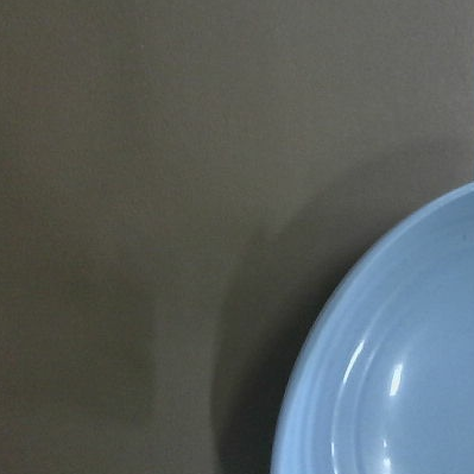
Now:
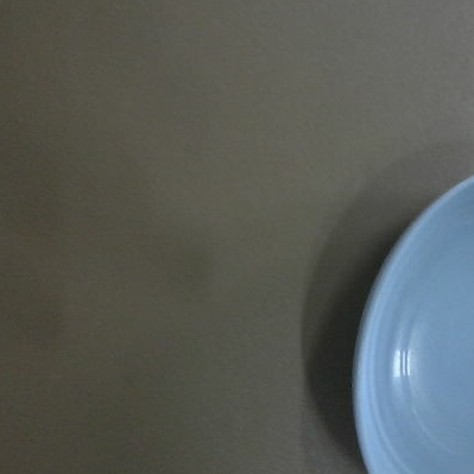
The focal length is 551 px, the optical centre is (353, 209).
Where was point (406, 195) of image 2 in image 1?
[370, 211]
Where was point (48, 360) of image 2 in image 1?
out of view
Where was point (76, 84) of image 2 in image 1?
out of view
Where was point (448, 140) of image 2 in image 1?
[429, 140]
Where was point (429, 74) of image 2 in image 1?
[404, 51]
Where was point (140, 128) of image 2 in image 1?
out of view
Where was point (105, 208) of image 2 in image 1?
out of view
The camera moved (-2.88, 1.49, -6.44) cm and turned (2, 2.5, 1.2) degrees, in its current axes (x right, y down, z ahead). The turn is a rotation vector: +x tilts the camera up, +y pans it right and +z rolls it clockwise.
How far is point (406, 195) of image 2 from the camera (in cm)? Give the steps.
Match in image 1: (370, 211)
Lens distortion: small
Without the rotation = (370, 211) rotated by (-2, -2.5, -1.2) degrees = (346, 230)
Shift in x = 346 - 406 = -60 px
Pixels from centre = 346 - 353 = -7 px
Depth = (focal length * move right - pixels from centre * move ahead) / shift = (551 * (-2.88) - (-7) * (-6.44)) / (-60) = (-1586.88 - 45.08) / (-60) = -1631.96 / (-60) = 27.2 cm
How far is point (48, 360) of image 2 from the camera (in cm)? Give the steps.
Match in image 1: out of view, so can't triangulate
Estimated depth ≈ 20.5 cm
